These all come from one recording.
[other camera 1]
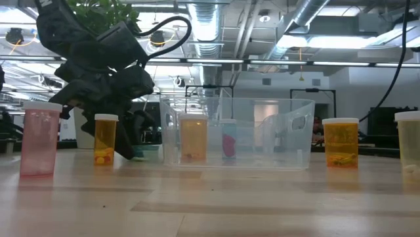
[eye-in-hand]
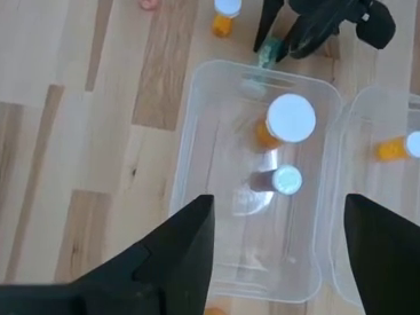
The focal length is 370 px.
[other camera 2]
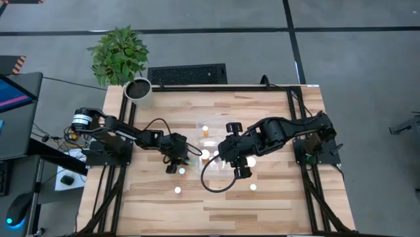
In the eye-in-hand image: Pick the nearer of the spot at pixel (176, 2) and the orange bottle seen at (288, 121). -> orange bottle seen at (288, 121)
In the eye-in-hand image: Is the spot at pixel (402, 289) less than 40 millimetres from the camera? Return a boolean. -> false
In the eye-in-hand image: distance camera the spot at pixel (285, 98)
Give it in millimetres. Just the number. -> 333
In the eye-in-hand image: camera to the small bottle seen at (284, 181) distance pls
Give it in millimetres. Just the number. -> 331
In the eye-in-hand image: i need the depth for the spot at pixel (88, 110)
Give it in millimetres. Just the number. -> 386
